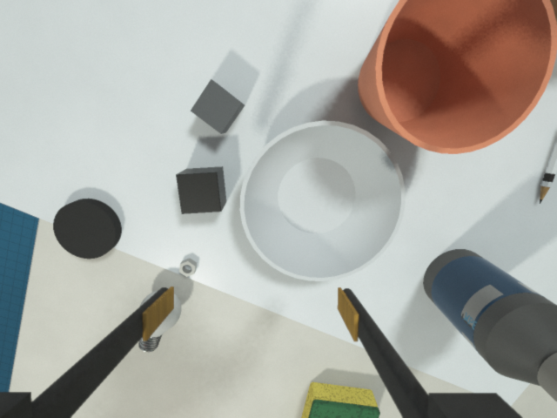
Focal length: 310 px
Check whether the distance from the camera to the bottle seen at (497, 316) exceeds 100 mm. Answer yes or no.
yes
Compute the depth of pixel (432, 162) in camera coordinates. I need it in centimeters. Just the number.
24.7
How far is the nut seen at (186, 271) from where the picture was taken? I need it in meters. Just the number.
0.264
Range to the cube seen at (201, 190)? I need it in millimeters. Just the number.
219
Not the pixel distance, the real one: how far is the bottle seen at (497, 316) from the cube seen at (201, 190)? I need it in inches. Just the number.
8.3
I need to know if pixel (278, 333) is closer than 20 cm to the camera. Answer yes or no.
no
